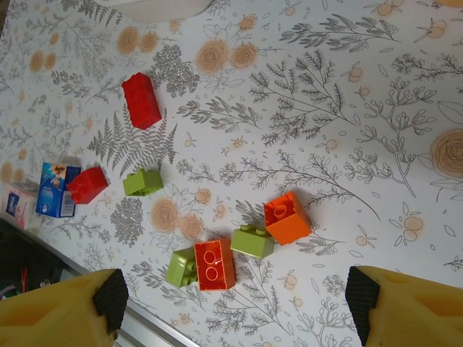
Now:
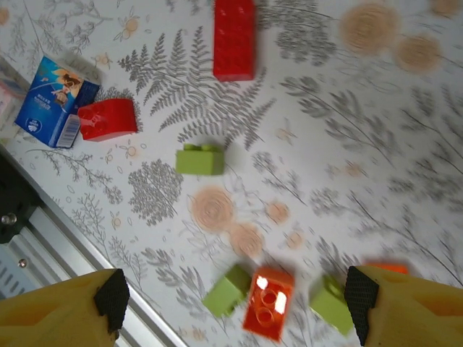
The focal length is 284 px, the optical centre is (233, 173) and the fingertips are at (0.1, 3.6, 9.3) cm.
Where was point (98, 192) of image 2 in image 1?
[95, 239]
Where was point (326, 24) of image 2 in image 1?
[189, 66]
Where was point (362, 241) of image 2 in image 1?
[263, 188]
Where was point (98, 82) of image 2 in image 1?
[78, 165]
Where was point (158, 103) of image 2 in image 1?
[114, 161]
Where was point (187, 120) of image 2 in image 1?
[133, 163]
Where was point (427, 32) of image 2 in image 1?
[244, 41]
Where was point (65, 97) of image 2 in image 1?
[58, 181]
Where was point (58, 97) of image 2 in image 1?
[54, 183]
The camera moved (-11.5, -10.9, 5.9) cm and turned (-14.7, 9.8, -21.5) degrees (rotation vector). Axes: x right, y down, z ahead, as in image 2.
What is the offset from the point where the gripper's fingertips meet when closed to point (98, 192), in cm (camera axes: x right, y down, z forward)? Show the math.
In image 1: (95, 239)
Lens distortion: small
Without the rotation = (95, 239) rotated by (14.7, -9.8, 21.5) degrees = (28, 99)
Disparity in y = 99 − 192 = -93 px
Pixels from centre = 99 − 173 = -74 px
Depth = (focal length × move down − pixels from centre × move ahead) / disparity = (284 × (-10.9) − (-74) × 5.9) / (-93) = (-3095.6 − (-436.6)) / (-93) = -2659 / (-93) = 28.6 cm
Right of the camera ≈ -13.8 cm
Down from the camera ≈ 2.0 cm
From the fingertips = (right, down, depth) − fingertips = (-13.8, 2.0, 28.6) − (0.1, 3.6, 9.3) = (-13.9, -1.6, 19.3) cm
Between the fingers? no
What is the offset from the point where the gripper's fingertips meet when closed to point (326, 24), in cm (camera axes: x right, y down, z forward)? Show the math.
In image 1: (189, 66)
Lens distortion: small
Without the rotation = (189, 66) rotated by (14.7, -9.8, 21.5) degrees = (194, -53)
Disparity in x = 194 − 326 = -132 px
Pixels from centre = 194 − 233 = -39 px
Depth = (focal length × move right − pixels from centre × move ahead) / disparity = (284 × (-11.5) − (-39) × 5.9) / (-132) = (-3266 − (-230.1)) / (-132) = -3035.9 / (-132) = 23.0 cm
Right of the camera ≈ 7.6 cm
Down from the camera ≈ -12.3 cm
From the fingertips = (right, down, depth) − fingertips = (7.6, -12.3, 23.0) − (0.1, 3.6, 9.3) = (7.5, -15.9, 13.7) cm
Between the fingers? no
